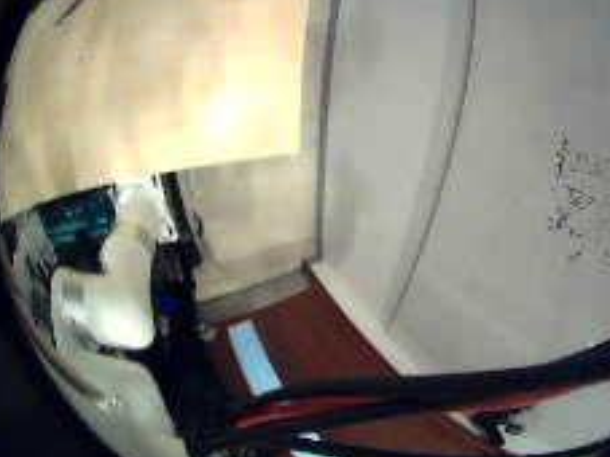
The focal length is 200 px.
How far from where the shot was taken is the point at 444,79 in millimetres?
400

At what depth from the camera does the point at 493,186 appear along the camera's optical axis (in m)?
0.401

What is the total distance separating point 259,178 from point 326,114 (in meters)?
0.569

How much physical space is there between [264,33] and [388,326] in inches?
57.66

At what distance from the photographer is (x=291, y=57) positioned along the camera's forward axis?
31.3 cm

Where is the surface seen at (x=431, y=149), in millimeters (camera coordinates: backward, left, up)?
(-551, -422, 254)

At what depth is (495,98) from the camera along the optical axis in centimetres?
29.1

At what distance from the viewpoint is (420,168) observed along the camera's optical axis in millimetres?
622

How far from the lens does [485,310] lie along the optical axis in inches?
21.25

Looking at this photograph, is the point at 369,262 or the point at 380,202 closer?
the point at 380,202

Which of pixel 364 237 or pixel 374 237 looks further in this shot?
pixel 364 237

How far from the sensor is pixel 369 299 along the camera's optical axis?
50.48 inches

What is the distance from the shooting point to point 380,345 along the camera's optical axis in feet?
3.867

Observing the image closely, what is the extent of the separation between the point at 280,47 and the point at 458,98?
0.521 metres

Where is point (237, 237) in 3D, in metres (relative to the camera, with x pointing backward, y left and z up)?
(-1.402, 0.455, -0.074)

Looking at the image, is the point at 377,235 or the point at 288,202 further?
the point at 288,202

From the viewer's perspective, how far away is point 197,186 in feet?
3.583

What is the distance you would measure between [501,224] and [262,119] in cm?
69.4

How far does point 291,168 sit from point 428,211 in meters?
0.881

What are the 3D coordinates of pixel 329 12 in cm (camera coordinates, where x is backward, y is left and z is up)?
(-69.8, -5.6, 116.8)

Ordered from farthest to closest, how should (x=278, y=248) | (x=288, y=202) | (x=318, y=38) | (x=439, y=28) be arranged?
(x=278, y=248) > (x=288, y=202) > (x=318, y=38) > (x=439, y=28)

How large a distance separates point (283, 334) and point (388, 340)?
688 millimetres

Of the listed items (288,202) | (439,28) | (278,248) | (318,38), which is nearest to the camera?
(439,28)
